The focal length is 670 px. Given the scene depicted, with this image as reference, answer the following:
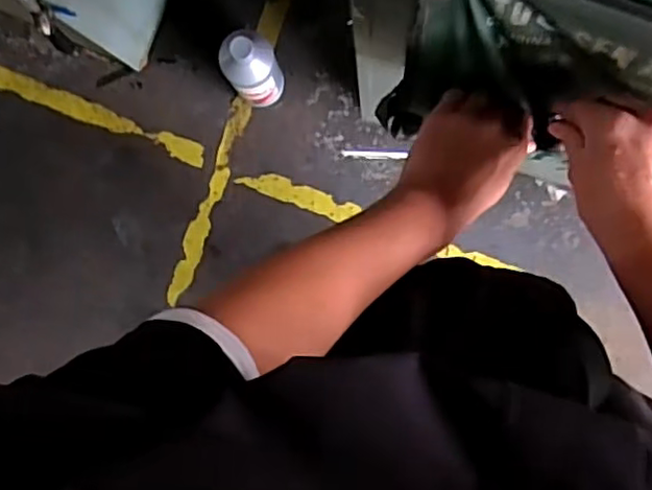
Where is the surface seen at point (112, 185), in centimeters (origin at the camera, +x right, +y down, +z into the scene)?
(-46.0, -12.6, 143.1)

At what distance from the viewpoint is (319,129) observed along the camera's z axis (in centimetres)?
141.2

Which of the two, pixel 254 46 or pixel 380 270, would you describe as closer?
pixel 380 270

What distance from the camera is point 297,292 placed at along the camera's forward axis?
396 millimetres

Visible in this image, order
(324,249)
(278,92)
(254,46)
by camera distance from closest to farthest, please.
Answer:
(324,249) < (254,46) < (278,92)

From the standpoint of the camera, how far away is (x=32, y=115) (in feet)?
4.643

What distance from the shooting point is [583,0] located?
42.6cm

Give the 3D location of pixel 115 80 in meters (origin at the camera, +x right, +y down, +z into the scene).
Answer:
(-0.454, -0.350, 1.452)

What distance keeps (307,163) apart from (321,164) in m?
0.031

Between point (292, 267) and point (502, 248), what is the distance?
1.092m

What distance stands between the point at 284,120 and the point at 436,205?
0.958 metres

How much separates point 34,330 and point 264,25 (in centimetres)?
81.5

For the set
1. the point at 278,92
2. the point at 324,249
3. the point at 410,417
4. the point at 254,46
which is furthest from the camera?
the point at 278,92

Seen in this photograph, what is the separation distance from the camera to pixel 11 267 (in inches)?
56.21

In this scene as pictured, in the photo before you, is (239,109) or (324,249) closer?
(324,249)

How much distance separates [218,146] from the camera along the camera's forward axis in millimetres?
1428

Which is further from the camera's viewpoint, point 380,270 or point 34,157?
point 34,157

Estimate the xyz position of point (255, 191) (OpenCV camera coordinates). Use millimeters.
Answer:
(-152, -111, 1426)

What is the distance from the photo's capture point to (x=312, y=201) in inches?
56.12

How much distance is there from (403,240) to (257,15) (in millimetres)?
1081

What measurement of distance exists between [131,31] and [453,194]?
868 mm

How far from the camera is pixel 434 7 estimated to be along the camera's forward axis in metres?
0.476

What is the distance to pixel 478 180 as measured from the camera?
512 millimetres
